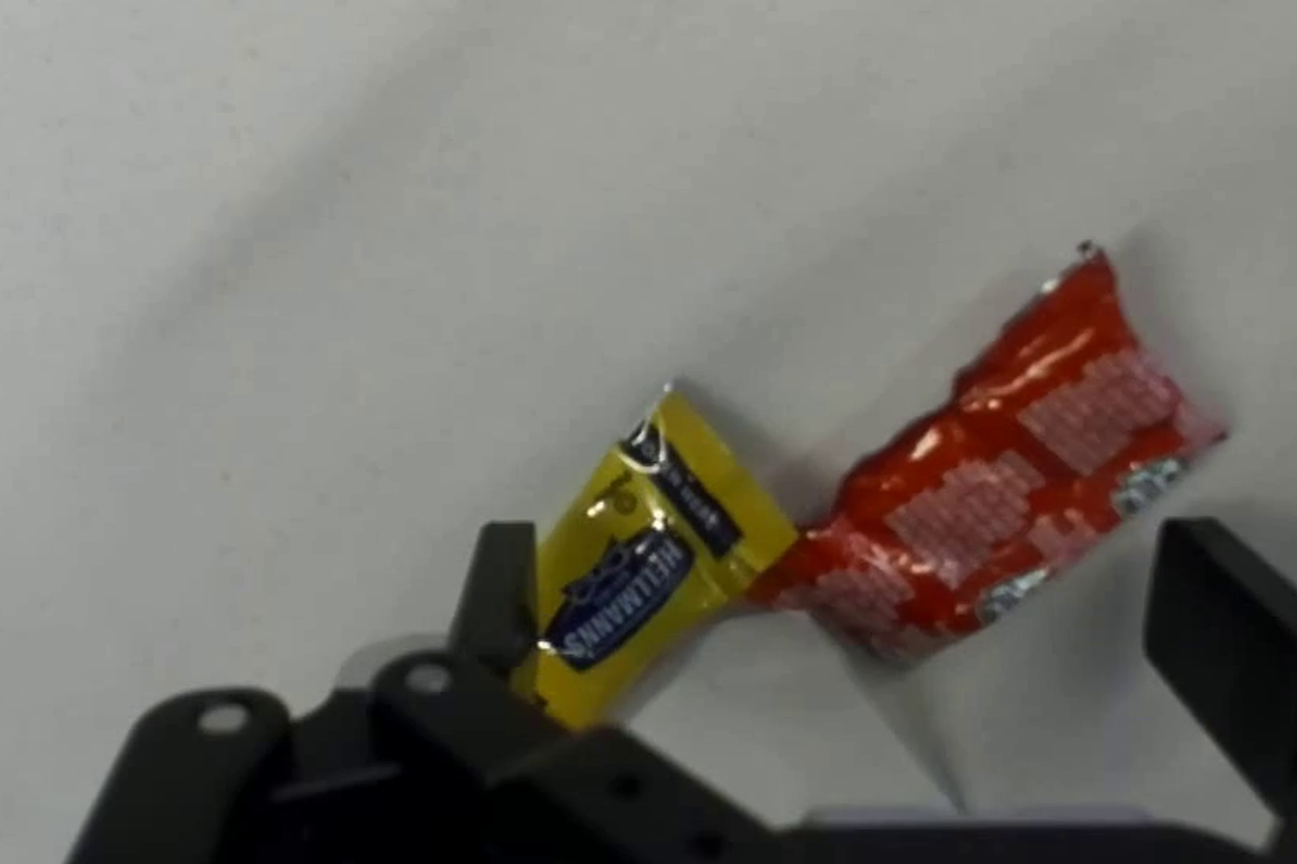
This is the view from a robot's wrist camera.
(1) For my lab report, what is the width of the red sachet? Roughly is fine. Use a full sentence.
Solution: Side to side, the width of the red sachet is about 29 mm.
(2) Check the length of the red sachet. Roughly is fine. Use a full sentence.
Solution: The overall length of the red sachet works out to 56 mm.
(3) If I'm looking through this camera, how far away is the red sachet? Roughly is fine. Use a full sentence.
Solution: From the viewpoint of this photo, the red sachet is 151 mm away.
